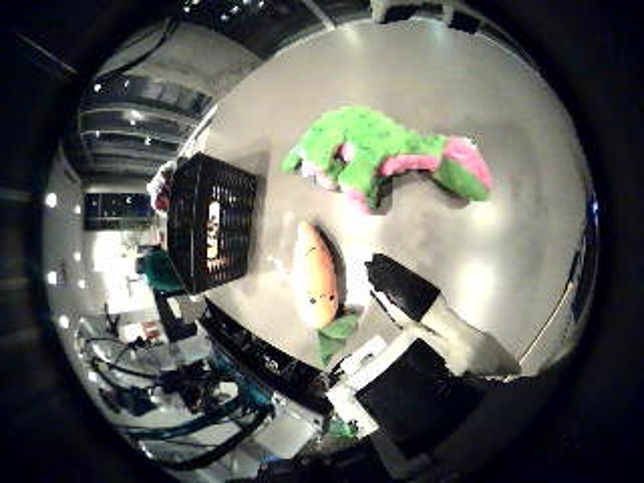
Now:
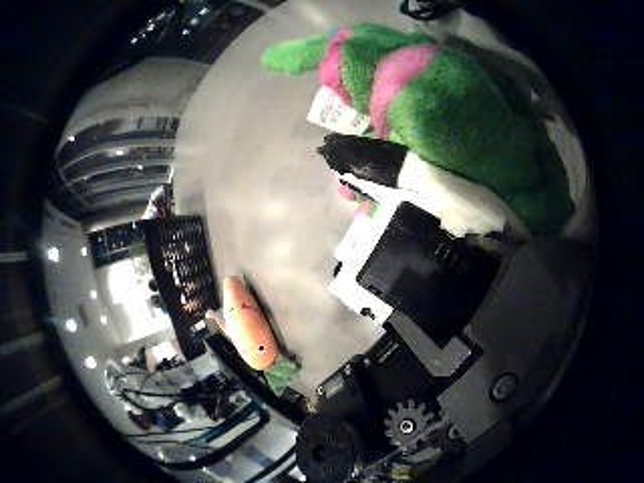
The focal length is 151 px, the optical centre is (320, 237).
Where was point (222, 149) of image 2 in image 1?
[311, 120]
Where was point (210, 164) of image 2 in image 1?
[288, 129]
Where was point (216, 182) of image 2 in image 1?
[296, 144]
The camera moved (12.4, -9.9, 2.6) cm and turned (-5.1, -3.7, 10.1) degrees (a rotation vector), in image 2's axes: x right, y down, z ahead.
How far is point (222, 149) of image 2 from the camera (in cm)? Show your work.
Same point in image 1: (311, 120)
Lens distortion: too large to triangulate
Depth by eye ≈ 20.8 cm
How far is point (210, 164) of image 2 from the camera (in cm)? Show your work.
Same point in image 1: (288, 129)
Lens distortion: too large to triangulate
Depth by eye ≈ 24.0 cm
